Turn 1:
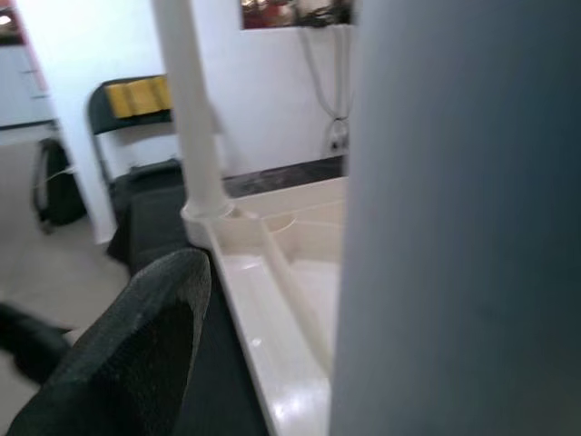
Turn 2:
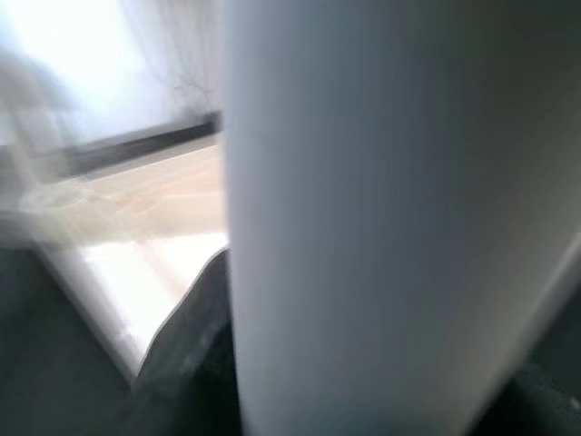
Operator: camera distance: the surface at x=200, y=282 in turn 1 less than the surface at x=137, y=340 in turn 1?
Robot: no
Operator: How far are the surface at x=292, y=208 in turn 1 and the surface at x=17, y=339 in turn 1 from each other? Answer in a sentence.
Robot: The distance separating the surface at x=292, y=208 in turn 1 and the surface at x=17, y=339 in turn 1 is roughly 25.9 centimetres.
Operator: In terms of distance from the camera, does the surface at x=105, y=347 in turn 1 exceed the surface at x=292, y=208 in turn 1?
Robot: no
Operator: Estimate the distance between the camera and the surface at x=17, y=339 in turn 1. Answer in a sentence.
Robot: The distance from the camera to the surface at x=17, y=339 in turn 1 is 16.7 centimetres.
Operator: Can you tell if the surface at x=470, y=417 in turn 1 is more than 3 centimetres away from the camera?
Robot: yes
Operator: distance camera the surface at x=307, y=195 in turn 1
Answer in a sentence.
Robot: The image puts the surface at x=307, y=195 in turn 1 at a depth of 40.5 centimetres.
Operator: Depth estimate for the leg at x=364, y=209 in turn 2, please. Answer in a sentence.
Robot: From the lens, the leg at x=364, y=209 in turn 2 is about 4.6 centimetres away.
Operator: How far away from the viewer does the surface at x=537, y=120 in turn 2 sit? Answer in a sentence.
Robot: The distance between the lens and the surface at x=537, y=120 in turn 2 is 4.0 centimetres.
